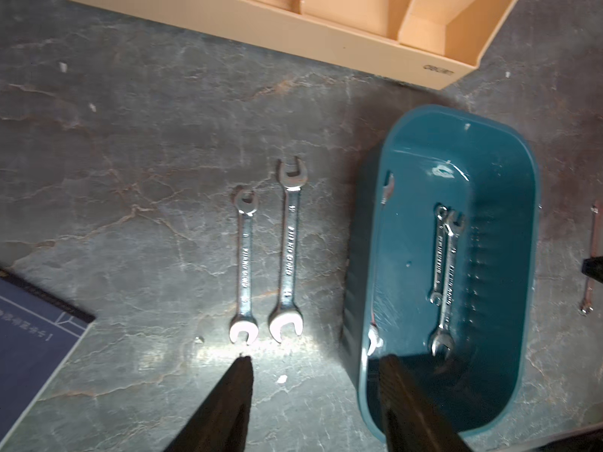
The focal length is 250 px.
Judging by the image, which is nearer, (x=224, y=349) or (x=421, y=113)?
(x=421, y=113)

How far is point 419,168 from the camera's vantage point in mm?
256

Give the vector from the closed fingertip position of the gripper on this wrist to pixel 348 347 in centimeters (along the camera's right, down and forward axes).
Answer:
(3.4, 4.6, 11.8)

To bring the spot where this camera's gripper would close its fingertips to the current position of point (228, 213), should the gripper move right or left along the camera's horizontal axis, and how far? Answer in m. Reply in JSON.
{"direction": "left", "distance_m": 0.066}

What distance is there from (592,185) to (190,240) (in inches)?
20.05

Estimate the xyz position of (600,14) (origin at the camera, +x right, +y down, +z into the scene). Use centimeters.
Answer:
(41.0, -27.3, 32.1)

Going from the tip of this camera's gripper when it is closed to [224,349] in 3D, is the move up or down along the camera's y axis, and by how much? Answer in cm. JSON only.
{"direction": "down", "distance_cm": 4.7}

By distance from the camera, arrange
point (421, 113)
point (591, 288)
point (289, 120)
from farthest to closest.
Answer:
1. point (591, 288)
2. point (289, 120)
3. point (421, 113)

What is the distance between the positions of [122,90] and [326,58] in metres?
0.163

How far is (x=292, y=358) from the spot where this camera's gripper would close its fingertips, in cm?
15.2

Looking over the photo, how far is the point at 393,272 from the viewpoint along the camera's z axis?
253 millimetres

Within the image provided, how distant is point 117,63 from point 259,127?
0.108 metres

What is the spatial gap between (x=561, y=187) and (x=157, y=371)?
0.491m

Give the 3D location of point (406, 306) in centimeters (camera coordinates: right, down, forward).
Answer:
(10.9, 7.8, 25.8)

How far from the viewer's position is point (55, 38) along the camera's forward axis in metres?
0.186

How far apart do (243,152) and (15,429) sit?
0.794ft

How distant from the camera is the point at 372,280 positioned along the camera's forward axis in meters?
0.175

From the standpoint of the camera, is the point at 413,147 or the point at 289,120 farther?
the point at 413,147

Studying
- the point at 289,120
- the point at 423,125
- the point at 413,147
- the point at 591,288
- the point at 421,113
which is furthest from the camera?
the point at 591,288

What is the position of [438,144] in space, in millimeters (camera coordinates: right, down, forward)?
(135, -75, 241)

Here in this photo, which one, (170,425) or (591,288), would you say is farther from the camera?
(591,288)

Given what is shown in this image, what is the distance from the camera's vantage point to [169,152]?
20.5cm

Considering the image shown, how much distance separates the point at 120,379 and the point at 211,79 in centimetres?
23.0

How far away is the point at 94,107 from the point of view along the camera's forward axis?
0.193 m

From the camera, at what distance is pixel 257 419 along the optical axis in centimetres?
22.7

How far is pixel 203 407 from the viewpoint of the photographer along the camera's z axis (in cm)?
7.2

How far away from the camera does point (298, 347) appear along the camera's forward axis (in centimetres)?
23.4
